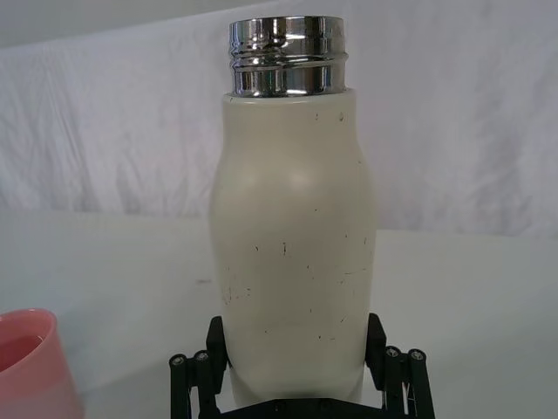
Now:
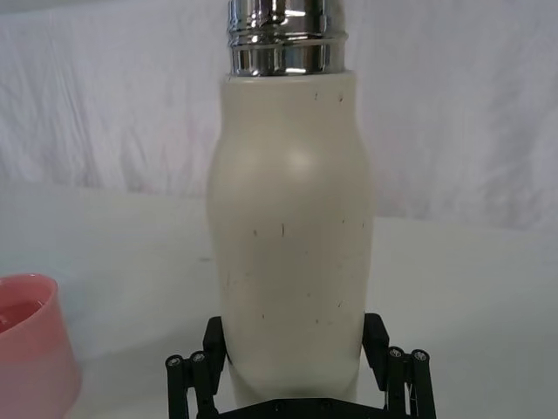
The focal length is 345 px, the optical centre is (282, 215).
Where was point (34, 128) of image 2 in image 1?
[31, 156]
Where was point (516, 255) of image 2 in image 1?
[509, 263]
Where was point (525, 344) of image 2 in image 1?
[520, 354]
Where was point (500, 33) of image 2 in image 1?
[479, 49]
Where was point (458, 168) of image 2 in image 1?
[448, 178]
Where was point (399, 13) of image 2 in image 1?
[382, 33]
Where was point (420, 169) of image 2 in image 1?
[411, 181]
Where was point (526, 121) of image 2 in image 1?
[511, 131]
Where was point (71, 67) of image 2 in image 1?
[66, 95]
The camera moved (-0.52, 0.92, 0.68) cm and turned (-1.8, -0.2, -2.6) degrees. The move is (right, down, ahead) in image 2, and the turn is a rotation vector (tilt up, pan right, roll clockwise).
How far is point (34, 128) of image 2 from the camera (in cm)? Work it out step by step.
In image 1: (31, 156)
Lens distortion: small
Corrected for the turn = (31, 156) rotated by (1.8, 0.2, 2.6) degrees = (34, 134)
Disparity in y = 134 - 128 = 6 px, too small to triangulate
Depth ~ 71.0 cm
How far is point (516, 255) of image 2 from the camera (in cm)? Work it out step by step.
In image 1: (509, 263)
Lens distortion: small
Corrected for the turn = (509, 263) rotated by (1.8, 0.2, 2.6) degrees = (508, 262)
Disparity in x = 508 - 516 = -8 px, too small to triangulate
Depth ~ 37.7 cm
